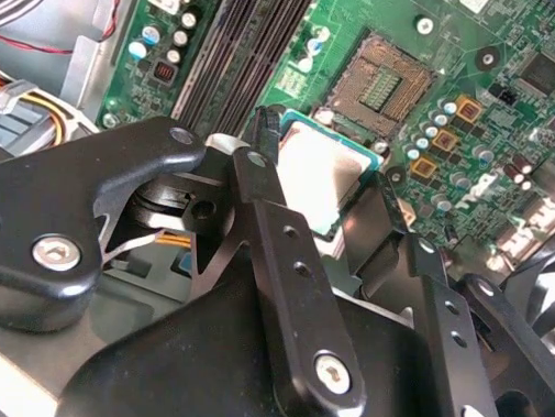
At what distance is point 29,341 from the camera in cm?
6.5

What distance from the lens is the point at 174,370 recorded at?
0.204 ft

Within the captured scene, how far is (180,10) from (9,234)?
15.1 centimetres

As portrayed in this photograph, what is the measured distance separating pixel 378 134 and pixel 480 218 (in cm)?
8.8

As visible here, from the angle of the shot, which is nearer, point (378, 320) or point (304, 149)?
point (378, 320)

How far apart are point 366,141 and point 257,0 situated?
0.089m

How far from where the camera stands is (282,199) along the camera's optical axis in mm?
105

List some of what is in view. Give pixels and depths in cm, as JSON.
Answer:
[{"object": "open cpu socket", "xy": [380, 84], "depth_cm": 21.0}, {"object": "green motherboard", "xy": [463, 29], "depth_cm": 19.6}]

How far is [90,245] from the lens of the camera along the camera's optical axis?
7.0cm

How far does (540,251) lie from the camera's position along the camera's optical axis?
0.203 m

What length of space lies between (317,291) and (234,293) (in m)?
0.015

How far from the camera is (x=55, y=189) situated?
76 mm

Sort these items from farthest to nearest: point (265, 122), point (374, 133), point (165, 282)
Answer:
point (165, 282) → point (374, 133) → point (265, 122)

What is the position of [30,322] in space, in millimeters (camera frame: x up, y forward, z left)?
(-17, 65, 36)

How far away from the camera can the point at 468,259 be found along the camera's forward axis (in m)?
0.256

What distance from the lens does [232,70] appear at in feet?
0.669

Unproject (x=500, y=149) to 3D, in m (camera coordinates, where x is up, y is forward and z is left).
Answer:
(0.032, 0.231, -0.121)

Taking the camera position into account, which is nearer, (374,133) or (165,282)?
(374,133)
